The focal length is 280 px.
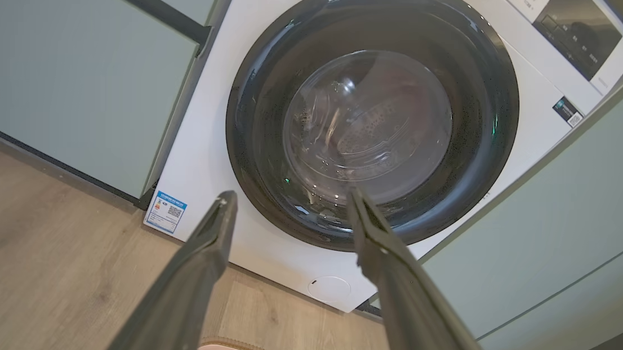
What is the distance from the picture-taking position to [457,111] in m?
0.467

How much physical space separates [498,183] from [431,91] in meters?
0.243

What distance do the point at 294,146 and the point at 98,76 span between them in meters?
0.371

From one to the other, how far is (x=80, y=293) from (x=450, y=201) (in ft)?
2.361

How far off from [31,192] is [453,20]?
0.888 m

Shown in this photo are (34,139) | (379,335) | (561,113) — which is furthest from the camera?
(379,335)

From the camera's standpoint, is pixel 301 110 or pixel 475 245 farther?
pixel 475 245

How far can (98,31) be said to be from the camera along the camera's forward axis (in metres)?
0.415

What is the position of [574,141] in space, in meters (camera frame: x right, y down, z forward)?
(0.492, -0.063, 0.515)

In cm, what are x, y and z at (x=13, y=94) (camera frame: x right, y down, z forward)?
(-58.0, -15.6, 48.1)

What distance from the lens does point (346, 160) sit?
21.45 inches

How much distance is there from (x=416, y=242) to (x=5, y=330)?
0.762m

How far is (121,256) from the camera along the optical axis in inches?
23.21

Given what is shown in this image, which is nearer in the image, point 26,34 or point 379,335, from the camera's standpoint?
point 26,34

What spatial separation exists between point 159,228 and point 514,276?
2.960 ft

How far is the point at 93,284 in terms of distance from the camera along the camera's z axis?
0.521m

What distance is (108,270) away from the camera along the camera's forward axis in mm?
554

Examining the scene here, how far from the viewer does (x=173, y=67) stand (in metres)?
0.445

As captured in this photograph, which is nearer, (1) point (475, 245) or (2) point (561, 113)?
(2) point (561, 113)

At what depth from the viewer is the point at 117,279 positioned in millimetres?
551

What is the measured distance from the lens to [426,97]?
470mm

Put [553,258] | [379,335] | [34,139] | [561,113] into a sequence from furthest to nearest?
[379,335] → [553,258] → [34,139] → [561,113]

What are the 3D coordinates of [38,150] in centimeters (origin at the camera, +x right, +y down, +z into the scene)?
(-59.5, -5.2, 55.5)
